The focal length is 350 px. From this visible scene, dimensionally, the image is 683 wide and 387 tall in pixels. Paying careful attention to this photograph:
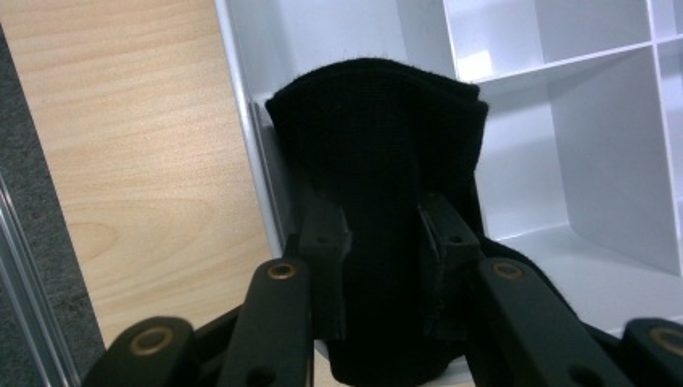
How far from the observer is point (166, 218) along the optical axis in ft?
0.542

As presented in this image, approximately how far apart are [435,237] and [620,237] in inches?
4.13

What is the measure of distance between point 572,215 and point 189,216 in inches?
7.10

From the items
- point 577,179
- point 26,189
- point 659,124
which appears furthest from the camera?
point 26,189

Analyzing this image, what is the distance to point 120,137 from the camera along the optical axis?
161 millimetres

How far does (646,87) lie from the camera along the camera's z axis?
111 mm

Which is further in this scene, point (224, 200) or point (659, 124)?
point (224, 200)

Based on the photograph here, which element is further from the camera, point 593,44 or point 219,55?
point 219,55

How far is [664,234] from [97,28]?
23.8 centimetres

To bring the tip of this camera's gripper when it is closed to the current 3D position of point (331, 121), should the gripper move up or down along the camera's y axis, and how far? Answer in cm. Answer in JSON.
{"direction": "up", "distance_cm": 2.5}

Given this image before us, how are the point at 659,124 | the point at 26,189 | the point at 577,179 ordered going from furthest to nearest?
the point at 26,189, the point at 577,179, the point at 659,124

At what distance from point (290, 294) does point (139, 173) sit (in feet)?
0.438

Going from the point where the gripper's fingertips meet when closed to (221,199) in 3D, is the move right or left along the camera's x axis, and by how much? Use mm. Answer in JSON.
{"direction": "left", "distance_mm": 66}

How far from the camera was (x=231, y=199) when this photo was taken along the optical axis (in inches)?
6.50

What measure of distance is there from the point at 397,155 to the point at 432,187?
20 mm

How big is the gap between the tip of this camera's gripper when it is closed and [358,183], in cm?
2.6

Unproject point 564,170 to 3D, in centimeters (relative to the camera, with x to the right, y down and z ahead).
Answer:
(10.4, -1.1, 16.2)

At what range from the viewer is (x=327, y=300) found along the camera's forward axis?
75 mm

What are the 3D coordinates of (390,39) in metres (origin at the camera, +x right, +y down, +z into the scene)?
(0.022, -0.070, 0.158)

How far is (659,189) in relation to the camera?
0.375ft

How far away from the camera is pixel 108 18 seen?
155 millimetres

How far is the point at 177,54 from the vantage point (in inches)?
6.21

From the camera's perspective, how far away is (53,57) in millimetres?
157

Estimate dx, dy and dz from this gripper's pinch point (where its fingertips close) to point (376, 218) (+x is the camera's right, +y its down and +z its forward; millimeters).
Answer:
(-1, -1, -21)

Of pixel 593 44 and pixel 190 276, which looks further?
pixel 190 276

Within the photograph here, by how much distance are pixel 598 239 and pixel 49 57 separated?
25.5cm

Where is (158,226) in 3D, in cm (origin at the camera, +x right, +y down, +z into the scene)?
(-8.7, 1.6, 16.6)
